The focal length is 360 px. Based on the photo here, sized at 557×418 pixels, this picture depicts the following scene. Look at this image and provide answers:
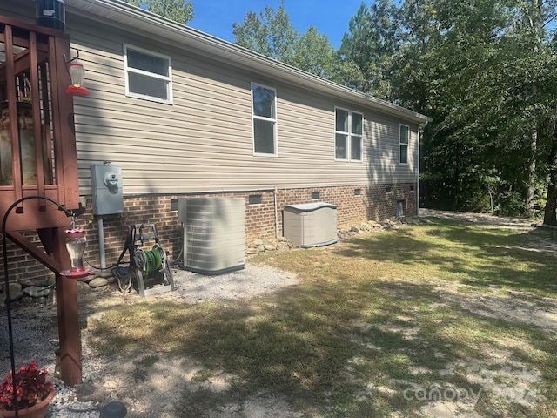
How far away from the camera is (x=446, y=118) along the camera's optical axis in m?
17.1

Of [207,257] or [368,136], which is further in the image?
[368,136]

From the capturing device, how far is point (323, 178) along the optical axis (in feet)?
33.1

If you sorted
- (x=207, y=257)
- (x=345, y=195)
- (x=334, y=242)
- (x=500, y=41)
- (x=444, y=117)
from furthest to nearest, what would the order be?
(x=444, y=117) → (x=500, y=41) → (x=345, y=195) → (x=334, y=242) → (x=207, y=257)

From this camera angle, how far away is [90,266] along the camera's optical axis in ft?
16.4

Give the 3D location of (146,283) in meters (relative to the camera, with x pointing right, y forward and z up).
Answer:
(-1.80, 4.87, -1.02)

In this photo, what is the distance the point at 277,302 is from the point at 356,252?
376 centimetres

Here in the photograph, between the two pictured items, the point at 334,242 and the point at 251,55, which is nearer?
the point at 251,55

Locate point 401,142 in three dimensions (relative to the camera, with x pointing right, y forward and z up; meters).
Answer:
(4.83, 13.95, 2.61)

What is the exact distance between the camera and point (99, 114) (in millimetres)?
5211

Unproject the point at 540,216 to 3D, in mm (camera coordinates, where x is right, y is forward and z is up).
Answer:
(12092, 16453, -342)

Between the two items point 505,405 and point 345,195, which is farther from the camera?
point 345,195

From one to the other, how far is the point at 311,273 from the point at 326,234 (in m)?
2.74

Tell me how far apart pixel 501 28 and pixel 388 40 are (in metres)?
7.47

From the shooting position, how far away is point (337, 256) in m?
7.35

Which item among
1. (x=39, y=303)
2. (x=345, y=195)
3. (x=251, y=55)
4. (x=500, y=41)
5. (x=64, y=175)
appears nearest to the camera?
(x=64, y=175)

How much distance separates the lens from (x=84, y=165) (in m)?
5.03

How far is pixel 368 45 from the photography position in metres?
24.6

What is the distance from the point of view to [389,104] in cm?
1182

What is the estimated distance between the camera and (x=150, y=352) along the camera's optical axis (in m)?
3.10

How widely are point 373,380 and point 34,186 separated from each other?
2706mm

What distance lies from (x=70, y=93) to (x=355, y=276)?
469cm

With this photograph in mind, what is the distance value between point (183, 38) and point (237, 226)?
10.7 ft
